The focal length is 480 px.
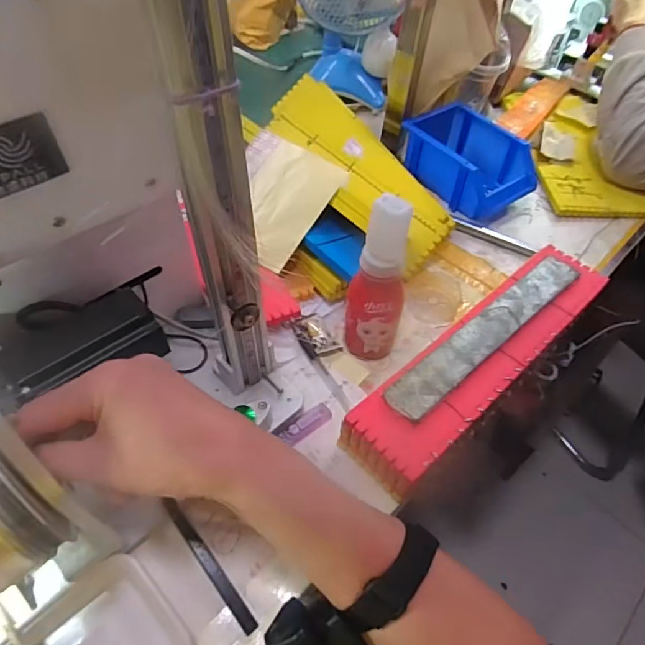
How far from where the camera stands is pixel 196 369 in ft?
1.596

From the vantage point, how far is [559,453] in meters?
1.212

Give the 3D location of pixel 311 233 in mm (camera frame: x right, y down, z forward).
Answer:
(-12, -102, 566)

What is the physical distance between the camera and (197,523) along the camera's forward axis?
1.322ft

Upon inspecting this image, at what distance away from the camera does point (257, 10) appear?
1.010m

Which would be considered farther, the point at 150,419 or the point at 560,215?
the point at 560,215

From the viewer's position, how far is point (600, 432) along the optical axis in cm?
114.9

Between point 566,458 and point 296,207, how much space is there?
1042 mm

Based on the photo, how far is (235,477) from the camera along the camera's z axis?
0.897ft

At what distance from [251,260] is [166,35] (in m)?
0.159

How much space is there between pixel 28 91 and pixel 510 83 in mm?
834

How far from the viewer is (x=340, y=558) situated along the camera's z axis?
0.924ft

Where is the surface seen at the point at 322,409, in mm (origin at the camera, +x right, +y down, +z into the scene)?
(1, 87, 473)

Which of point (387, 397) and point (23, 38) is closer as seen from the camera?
point (23, 38)

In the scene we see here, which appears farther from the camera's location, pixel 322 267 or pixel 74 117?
pixel 322 267

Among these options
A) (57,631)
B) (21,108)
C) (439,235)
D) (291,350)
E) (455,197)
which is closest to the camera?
(21,108)

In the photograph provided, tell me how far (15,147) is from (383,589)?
0.344 metres

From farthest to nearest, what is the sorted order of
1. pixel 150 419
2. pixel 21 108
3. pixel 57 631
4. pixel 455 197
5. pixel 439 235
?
pixel 455 197
pixel 439 235
pixel 57 631
pixel 21 108
pixel 150 419

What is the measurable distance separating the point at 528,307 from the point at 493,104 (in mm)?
552

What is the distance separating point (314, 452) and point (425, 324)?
0.693 feet

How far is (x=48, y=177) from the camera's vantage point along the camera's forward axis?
31.3cm

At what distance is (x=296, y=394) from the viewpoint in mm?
468

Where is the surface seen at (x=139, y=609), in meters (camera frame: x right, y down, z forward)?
(-0.139, 0.221, 0.364)
